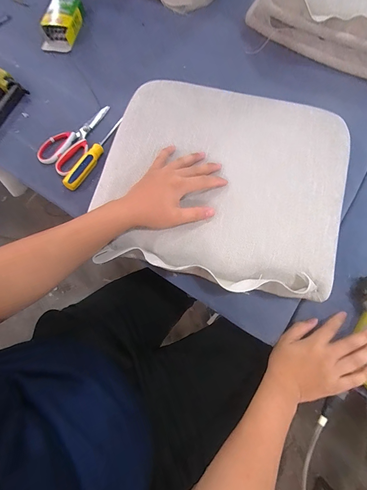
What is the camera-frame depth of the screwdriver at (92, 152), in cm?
56.5
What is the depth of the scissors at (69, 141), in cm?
59.3
